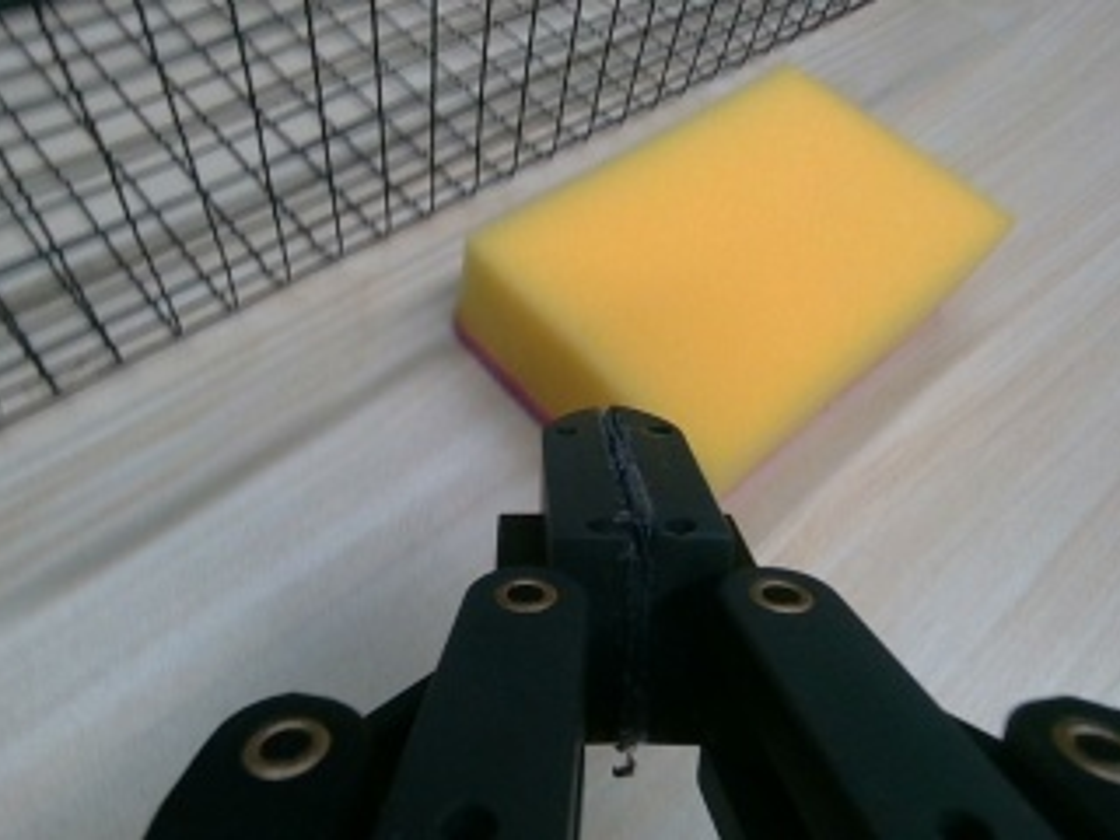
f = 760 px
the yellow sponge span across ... 7.0 centimetres
